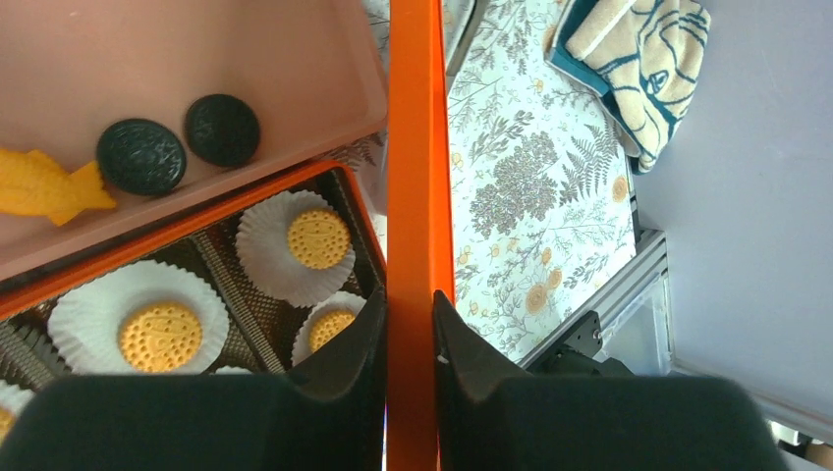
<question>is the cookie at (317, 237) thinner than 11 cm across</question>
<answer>yes</answer>
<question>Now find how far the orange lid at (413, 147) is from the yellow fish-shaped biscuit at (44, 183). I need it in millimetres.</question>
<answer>214</answer>
